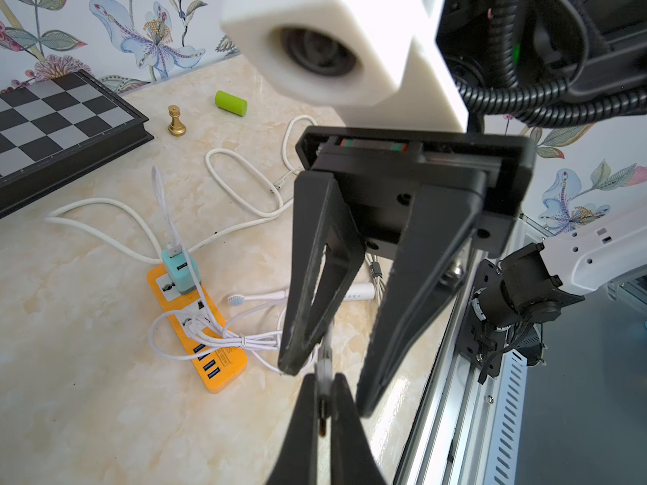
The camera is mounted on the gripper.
- distance from camera to point 131,152? No need to be exact. Don't use digits.
- Four hundred fifty-six millimetres
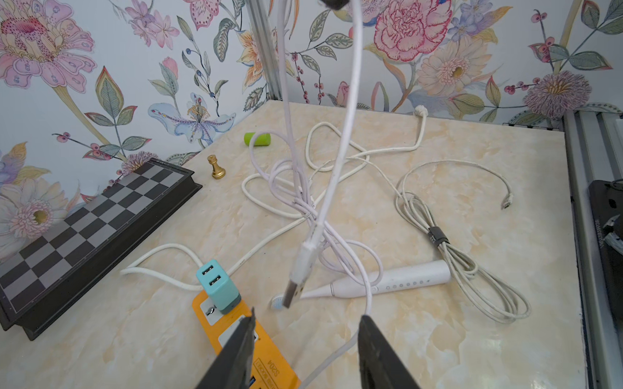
- distance from camera to point 379,250? No need to be exact. Don't use digits.
- Three hundred thirty-six millimetres
